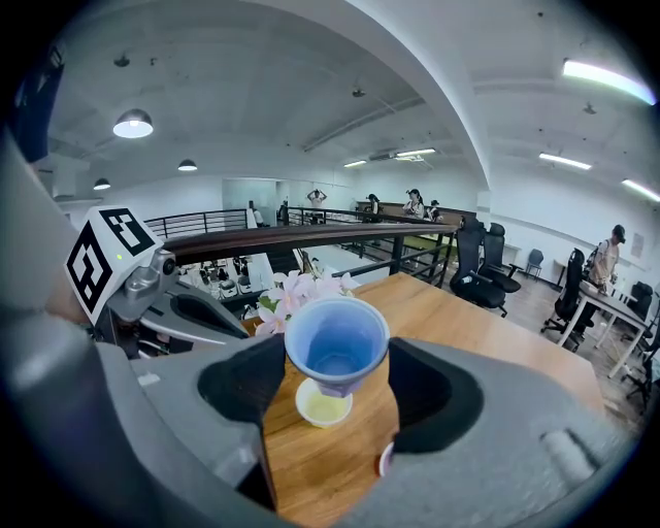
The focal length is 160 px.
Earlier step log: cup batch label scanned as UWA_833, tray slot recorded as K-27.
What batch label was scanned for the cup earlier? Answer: The cup batch label was scanned as UWA_833.
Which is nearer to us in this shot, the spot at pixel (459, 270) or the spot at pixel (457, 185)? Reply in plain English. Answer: Checking the spot at pixel (459, 270) against the spot at pixel (457, 185), the one with less depth is the spot at pixel (459, 270).
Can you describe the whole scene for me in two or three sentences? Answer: A grey gripper with black pads holds a blue cup over a wooden table, with a pale yellowish cup and pink flowers nearby. Behind the table is a railing overlooking a lower area, and several people are around the large white-walled room. Black office chairs and a light-coloured table stand off to the right.
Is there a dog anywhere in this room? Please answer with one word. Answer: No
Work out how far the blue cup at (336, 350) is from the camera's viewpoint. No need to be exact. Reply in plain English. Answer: From the viewpoint of this photo, the blue cup at (336, 350) is 0.1 meters away.
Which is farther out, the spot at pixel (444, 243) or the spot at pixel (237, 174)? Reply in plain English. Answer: In this photo, of the spot at pixel (444, 243) and the spot at pixel (237, 174), the more distant one is the spot at pixel (237, 174).
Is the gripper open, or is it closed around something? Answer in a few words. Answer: Closed around a cup.
